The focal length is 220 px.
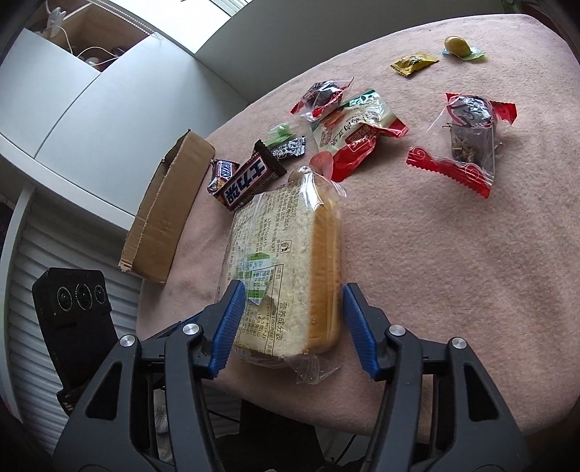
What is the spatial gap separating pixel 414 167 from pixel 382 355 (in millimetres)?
113

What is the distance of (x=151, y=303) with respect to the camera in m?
0.312

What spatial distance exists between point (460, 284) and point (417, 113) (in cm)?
13.2

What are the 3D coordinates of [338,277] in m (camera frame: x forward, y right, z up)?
(0.116, 0.025, -0.026)

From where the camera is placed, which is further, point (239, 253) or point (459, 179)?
point (239, 253)

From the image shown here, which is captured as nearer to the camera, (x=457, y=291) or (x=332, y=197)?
(x=457, y=291)

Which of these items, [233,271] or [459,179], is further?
[233,271]

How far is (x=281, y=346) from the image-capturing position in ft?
0.322

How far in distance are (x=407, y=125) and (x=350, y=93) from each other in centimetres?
8.8

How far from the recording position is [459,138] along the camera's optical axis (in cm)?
8.6

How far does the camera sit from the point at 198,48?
1.931 feet

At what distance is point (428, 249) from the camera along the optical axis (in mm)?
101

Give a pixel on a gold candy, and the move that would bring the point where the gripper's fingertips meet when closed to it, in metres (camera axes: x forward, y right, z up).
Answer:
(413, 64), offset (0.019, 0.118, 0.197)

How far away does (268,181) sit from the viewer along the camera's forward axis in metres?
0.218

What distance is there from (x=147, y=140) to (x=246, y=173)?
1.532ft

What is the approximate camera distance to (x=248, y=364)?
142 millimetres

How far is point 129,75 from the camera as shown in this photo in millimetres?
405

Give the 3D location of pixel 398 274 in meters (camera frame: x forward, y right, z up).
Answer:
(0.108, 0.057, -0.024)

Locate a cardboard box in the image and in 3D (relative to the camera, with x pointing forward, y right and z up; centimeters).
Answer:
(163, 214), at (29.2, -18.9, 2.1)
